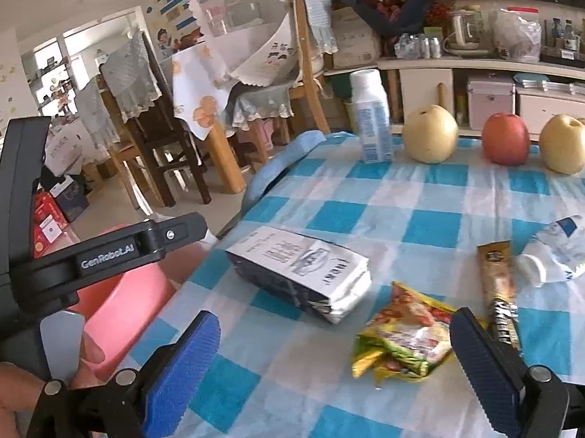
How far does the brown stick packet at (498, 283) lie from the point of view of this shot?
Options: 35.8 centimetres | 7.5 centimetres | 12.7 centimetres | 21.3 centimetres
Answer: 21.3 centimetres
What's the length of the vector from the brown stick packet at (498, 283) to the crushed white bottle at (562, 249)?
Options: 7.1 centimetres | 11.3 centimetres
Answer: 7.1 centimetres
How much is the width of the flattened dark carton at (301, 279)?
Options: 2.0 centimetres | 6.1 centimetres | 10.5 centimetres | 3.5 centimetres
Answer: 6.1 centimetres
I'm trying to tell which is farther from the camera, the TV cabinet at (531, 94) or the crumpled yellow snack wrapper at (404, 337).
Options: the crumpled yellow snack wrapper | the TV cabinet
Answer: the TV cabinet
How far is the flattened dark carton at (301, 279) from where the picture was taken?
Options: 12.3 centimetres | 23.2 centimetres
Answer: 23.2 centimetres
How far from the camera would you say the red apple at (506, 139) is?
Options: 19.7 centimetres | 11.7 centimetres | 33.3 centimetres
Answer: 33.3 centimetres
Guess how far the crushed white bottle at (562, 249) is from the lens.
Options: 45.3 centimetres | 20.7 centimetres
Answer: 20.7 centimetres
